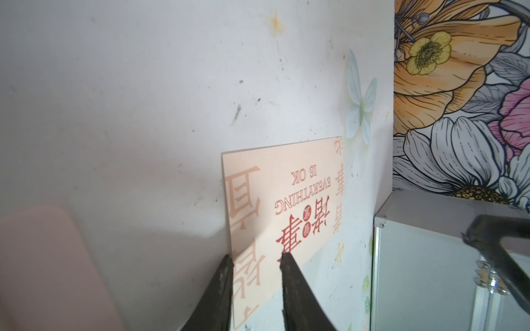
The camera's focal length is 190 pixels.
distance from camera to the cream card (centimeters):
12.7
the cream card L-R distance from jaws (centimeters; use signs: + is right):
+1.7
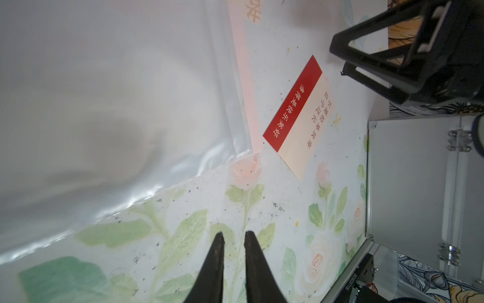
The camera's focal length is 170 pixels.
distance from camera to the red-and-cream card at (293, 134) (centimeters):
23.1
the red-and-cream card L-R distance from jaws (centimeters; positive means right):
+7.7
